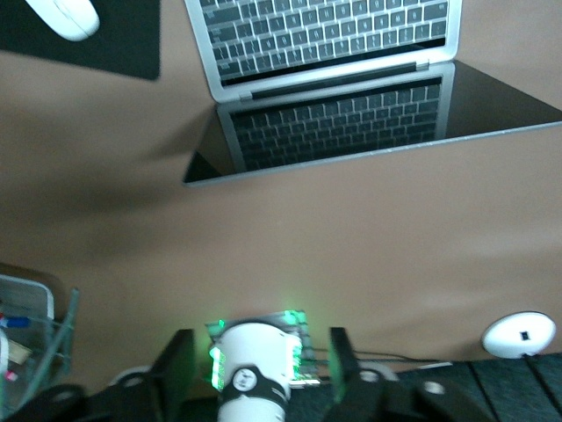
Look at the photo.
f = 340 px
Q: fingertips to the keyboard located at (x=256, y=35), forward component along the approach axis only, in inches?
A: Still 9.7in.
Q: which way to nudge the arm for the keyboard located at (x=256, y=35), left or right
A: Going by the photo, left.
